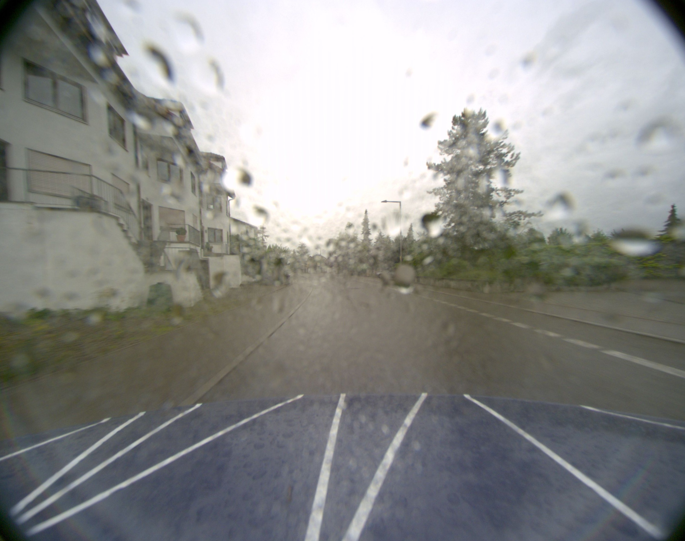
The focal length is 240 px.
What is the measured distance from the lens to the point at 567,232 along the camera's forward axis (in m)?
43.8

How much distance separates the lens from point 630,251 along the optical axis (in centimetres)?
1657

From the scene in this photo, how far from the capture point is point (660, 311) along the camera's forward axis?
730 cm

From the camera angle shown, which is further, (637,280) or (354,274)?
(354,274)

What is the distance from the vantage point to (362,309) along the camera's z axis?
1003cm

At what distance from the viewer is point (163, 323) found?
284 inches

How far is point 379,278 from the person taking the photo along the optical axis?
3302 cm

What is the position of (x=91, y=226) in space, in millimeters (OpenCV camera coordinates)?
(-6913, -1268, 6588)

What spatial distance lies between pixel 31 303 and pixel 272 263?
70.4 ft

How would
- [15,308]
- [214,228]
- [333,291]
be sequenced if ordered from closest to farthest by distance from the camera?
1. [15,308]
2. [333,291]
3. [214,228]

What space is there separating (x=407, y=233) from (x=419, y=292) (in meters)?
26.3

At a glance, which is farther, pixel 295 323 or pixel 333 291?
pixel 333 291

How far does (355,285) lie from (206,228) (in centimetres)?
1383

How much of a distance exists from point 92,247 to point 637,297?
20.2m

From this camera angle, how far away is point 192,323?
7.46 m

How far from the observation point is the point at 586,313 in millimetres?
7076

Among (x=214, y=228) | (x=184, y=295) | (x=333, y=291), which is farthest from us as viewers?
(x=214, y=228)

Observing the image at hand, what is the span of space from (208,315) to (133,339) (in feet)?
10.8

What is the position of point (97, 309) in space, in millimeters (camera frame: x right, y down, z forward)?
(-6775, 1014, 6623)

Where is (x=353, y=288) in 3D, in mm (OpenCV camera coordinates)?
(854, 1310, 21184)

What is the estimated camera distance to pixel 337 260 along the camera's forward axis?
73.7 meters

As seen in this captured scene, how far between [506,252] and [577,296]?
6216 millimetres

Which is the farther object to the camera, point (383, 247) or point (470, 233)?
point (383, 247)
